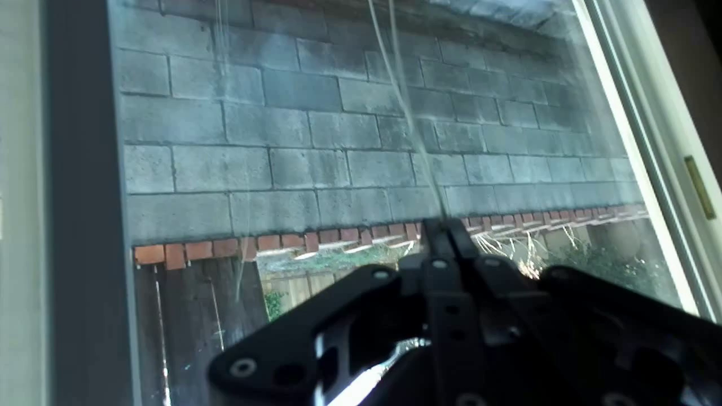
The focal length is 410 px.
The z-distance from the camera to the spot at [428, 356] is 86mm.
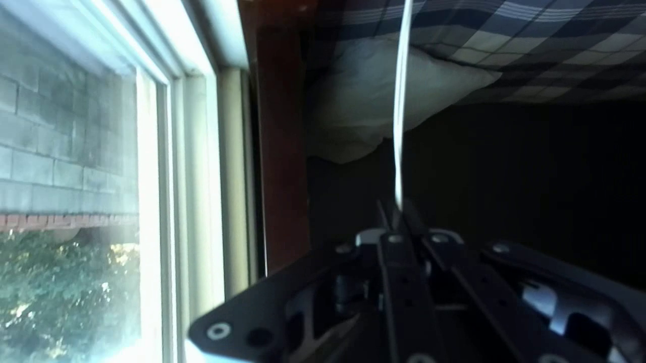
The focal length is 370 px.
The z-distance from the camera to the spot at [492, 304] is 87mm.
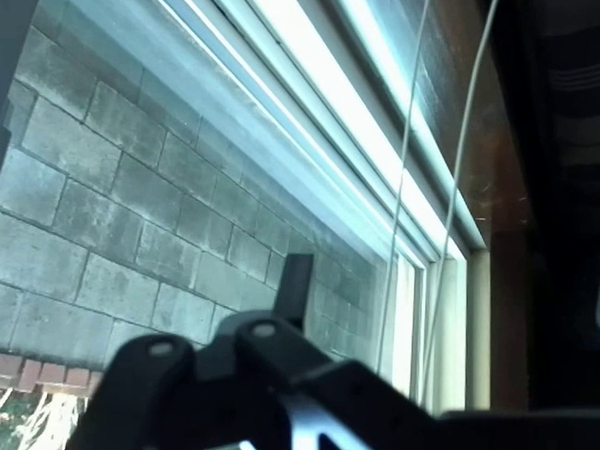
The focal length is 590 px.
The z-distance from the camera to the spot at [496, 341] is 645mm.
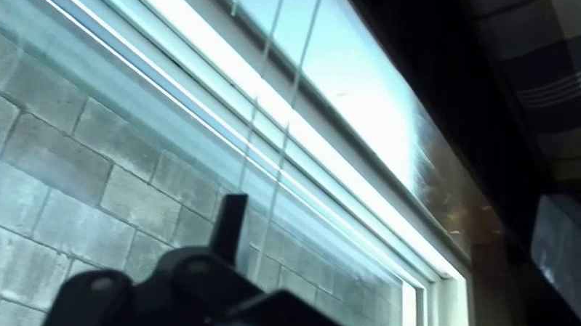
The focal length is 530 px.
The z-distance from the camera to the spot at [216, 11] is 390mm.
